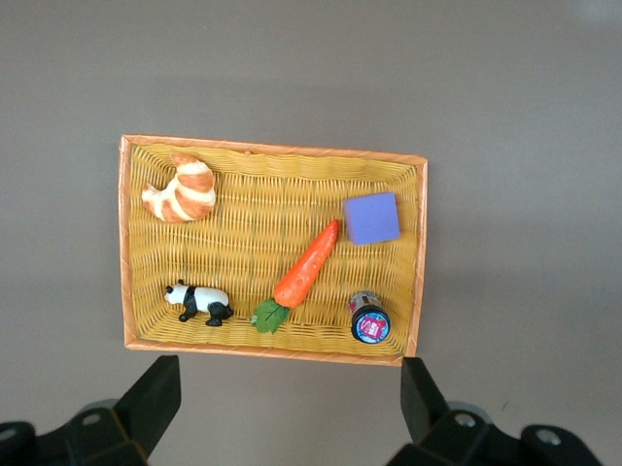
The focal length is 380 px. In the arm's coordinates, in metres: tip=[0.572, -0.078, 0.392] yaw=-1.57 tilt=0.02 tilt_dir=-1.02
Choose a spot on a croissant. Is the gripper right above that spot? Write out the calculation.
Croissant: at (189, 196)
Where the gripper would land: (303, 261)
Offset right in the image: about -0.147 m
Offset up in the image: about 0.092 m
Image right, in the arm's axes = (cos(yaw), sin(yaw)) = (cos(-1.57), sin(-1.57)) = (0.001, -1.000)
Image up, in the arm's axes = (-sin(yaw), cos(yaw)) = (1.000, 0.001)
Move = offset right * image right + offset up * image up = -0.147 * (0.001, -1.000) + 0.092 * (1.000, 0.001) = (0.092, 0.147) m
New position = tip + move = (0.572, -0.078) + (0.092, 0.147) = (0.664, 0.069) m
Length of the move = sqrt(0.092^2 + 0.147^2) = 0.173 m
Lined up (within 0.02 m)? 0.173 >= 0.02, so no
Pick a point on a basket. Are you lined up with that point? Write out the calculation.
Basket: at (279, 193)
Where the gripper would land: (303, 261)
Offset right in the image: about -0.033 m
Offset up in the image: about 0.096 m
Image right, in the arm's axes = (cos(yaw), sin(yaw)) = (cos(-1.57), sin(-1.57)) = (0.001, -1.000)
Image up, in the arm's axes = (-sin(yaw), cos(yaw)) = (1.000, 0.001)
Move = offset right * image right + offset up * image up = -0.033 * (0.001, -1.000) + 0.096 * (1.000, 0.001) = (0.096, 0.033) m
New position = tip + move = (0.572, -0.078) + (0.096, 0.033) = (0.668, -0.045) m
Length of the move = sqrt(0.096^2 + 0.033^2) = 0.102 m
Lined up (within 0.02 m)? 0.102 >= 0.02, so no
